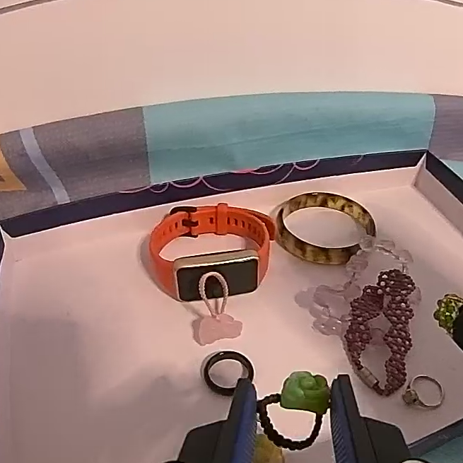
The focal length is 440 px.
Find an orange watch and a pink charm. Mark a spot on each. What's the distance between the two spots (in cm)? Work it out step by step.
Orange watch: pixel (244, 266), depth ≈ 21.2 cm
Pink charm: pixel (209, 329), depth ≈ 20.4 cm
Difference across the image ≈ 3.5 cm
Depth difference = 21.2 − 20.4 = 0.8 cm
Distance = √(difference across the image² + depth difference²) = √(3.5² + 0.8²) = 3.6 cm
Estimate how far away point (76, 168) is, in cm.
28.5
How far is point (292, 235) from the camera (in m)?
0.25
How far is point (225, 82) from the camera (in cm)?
30.5
